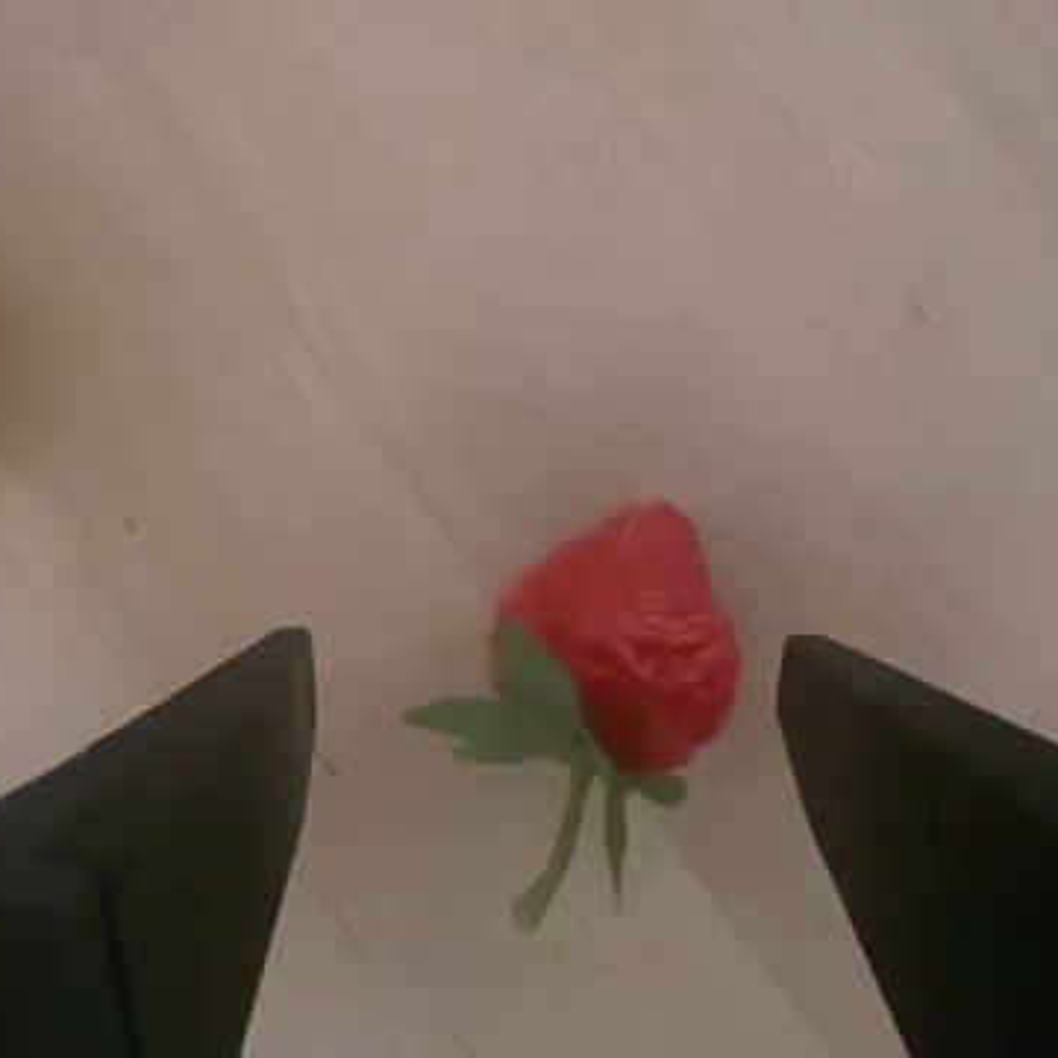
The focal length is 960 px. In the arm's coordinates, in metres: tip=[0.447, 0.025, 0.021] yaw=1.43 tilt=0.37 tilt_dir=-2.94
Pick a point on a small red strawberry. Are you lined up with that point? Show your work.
Small red strawberry: pixel (621, 636)
Where the gripper would land: (567, 683)
Offset right in the image ~ 0.006 m
Offset up in the image ~ 0.006 m
Image right, in the arm's axes = (cos(yaw), sin(yaw)) = (cos(1.43), sin(1.43)) = (0.140, 0.990)
Image up, in the arm's axes = (-sin(yaw), cos(yaw)) = (-0.990, 0.140)
Move = offset right * image right + offset up * image up = 0.006 * (0.140, 0.990) + 0.006 * (-0.990, 0.140) = (-0.005, 0.007) m
Target = tip + move = (0.447, 0.025) + (-0.005, 0.007) = (0.442, 0.032) m
Distance to move = sqrt((-0.005)**2 + 0.007**2) = 0.009 m
Lined up (within 0.02 m)? 0.009 < 0.02, so yes
